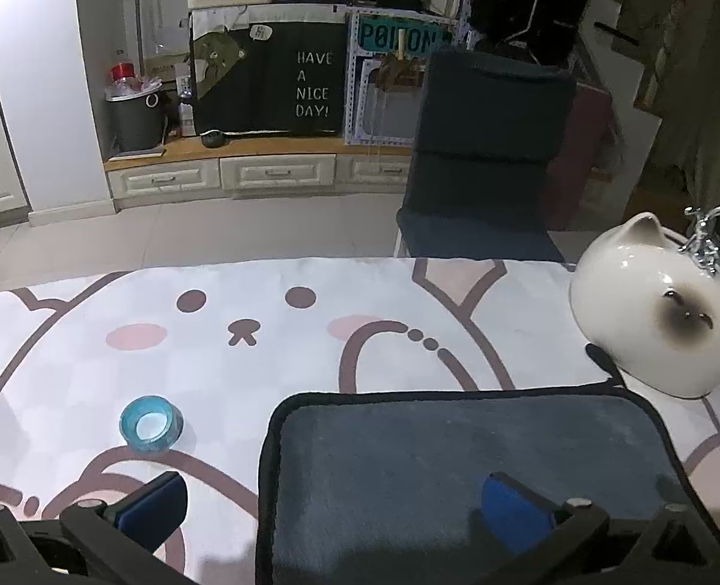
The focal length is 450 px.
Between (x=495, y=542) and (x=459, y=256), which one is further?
(x=459, y=256)

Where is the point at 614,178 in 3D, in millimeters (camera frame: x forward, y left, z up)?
(2021, -1314, 647)

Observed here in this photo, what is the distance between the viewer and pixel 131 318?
1.045ft

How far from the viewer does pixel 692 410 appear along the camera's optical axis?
0.307m

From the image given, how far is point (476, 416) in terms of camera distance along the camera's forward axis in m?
0.275

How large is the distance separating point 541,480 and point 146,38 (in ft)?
7.303

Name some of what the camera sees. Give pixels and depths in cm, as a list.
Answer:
- grey towel (462, 462): 24.6 cm
- pale bunny-print cloth (276, 366): 29.7 cm
- tape roll (151, 421): 24.5 cm

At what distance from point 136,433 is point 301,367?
11.7 cm

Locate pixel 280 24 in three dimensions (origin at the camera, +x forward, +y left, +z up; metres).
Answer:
(1.483, 0.280, 1.043)

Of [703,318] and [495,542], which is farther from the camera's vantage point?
[703,318]

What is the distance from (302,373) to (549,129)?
952 mm

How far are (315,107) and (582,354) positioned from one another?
5.423 ft

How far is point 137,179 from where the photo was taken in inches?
66.97

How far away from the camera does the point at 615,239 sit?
1.082ft

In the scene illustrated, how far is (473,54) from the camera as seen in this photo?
0.842 metres

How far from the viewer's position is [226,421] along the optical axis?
0.261 m

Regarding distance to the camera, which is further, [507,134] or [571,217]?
[571,217]

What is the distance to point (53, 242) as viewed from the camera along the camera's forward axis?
158.9cm
